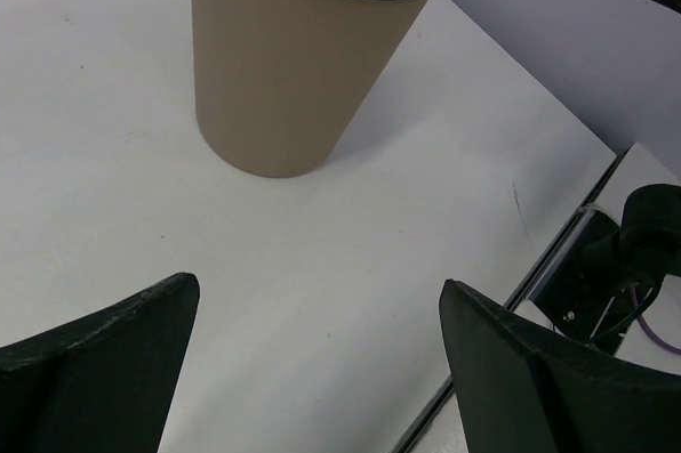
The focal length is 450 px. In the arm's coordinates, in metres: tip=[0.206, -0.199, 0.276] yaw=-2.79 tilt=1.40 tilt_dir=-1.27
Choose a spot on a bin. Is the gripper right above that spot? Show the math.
Bin: at (295, 35)
Going straight down, the gripper lands at: (231, 404)
Gap right in the picture ≈ -0.005 m, ignoring height (the point only appears right of the landing spot because of the viewpoint)
Gap up in the picture ≈ 0.204 m
Picture right, in the arm's axes = (cos(yaw), sin(yaw)) = (cos(-2.79), sin(-2.79)) = (-0.939, -0.344)
Picture up, in the arm's axes = (-sin(yaw), cos(yaw)) = (0.344, -0.939)
Move = gap right × picture right + gap up × picture up = -0.005 × (-0.939, -0.344) + 0.204 × (0.344, -0.939) = (0.075, -0.190) m
New position = tip + move = (0.206, -0.199) + (0.075, -0.190) = (0.281, -0.389) m
Distance to move = √(0.075² + (-0.190)²) = 0.204 m
Lined up (within 0.02 m)? 0.204 ≥ 0.02, so no
